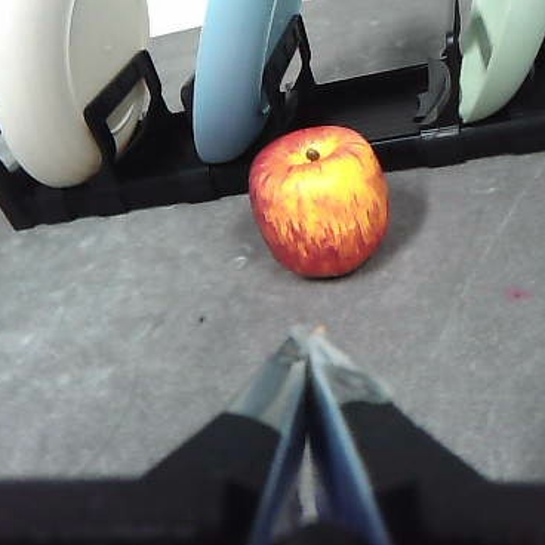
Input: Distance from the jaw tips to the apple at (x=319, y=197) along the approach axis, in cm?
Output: The apple at (x=319, y=197): 18.2 centimetres.
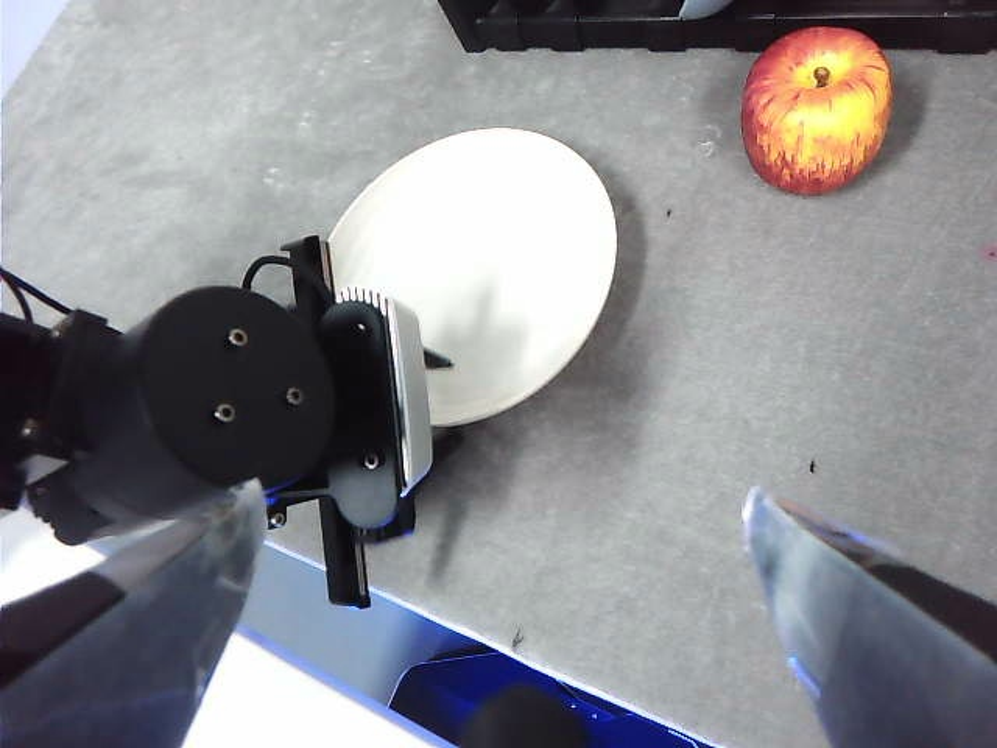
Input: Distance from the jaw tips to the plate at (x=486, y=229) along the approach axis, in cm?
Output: The plate at (x=486, y=229): 34.8 centimetres.
